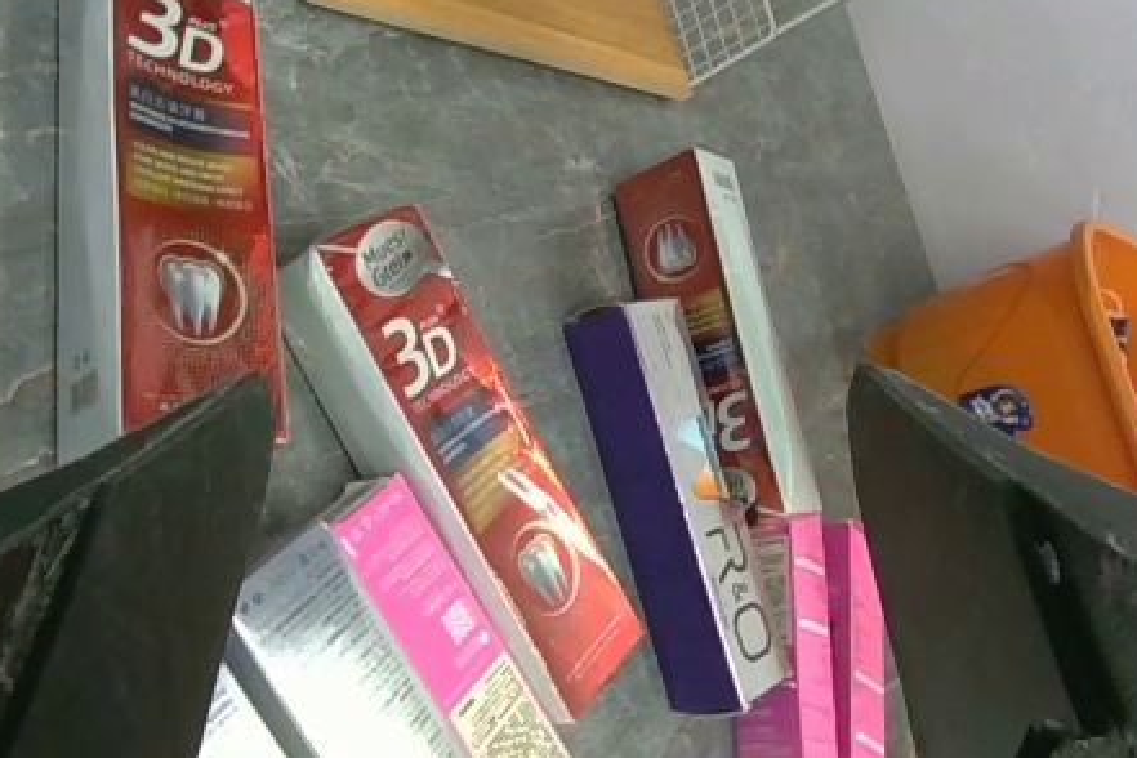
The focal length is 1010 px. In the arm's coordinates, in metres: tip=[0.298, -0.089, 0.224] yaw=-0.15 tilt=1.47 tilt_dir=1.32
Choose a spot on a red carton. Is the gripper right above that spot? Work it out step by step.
Red carton: at (684, 215)
Where the gripper would land: (22, 624)
Error right in the image ≈ 0.256 m
Error up in the image ≈ 0.241 m
Image right, in the arm's axes = (cos(yaw), sin(yaw)) = (cos(-0.15), sin(-0.15)) = (0.989, -0.149)
Image up, in the arm's axes = (-sin(yaw), cos(yaw)) = (0.149, 0.989)
Move = error right × image right + error up × image up = 0.256 × (0.989, -0.149) + 0.241 × (0.149, 0.989) = (0.289, 0.200) m
Goal = tip + move = (0.298, -0.089) + (0.289, 0.200) = (0.587, 0.111) m
Distance to move = √(0.289² + 0.200²) = 0.351 m
Lined up (within 0.02 m)? 0.351 ≥ 0.02, so no
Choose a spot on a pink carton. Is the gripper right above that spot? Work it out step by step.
Pink carton: at (787, 756)
Where the gripper would land: (22, 624)
Error right in the image ≈ 0.337 m
Error up in the image ≈ -0.011 m
Image right, in the arm's axes = (cos(yaw), sin(yaw)) = (cos(-0.15), sin(-0.15)) = (0.989, -0.149)
Image up, in the arm's axes = (-sin(yaw), cos(yaw)) = (0.149, 0.989)
Move = error right × image right + error up × image up = 0.337 × (0.989, -0.149) + (-0.011) × (0.149, 0.989) = (0.332, -0.061) m
Goal = tip + move = (0.298, -0.089) + (0.332, -0.061) = (0.630, -0.150) m
Distance to move = √(0.332² + (-0.061)²) = 0.338 m
Lined up (within 0.02 m)? 0.338 ≥ 0.02, so no
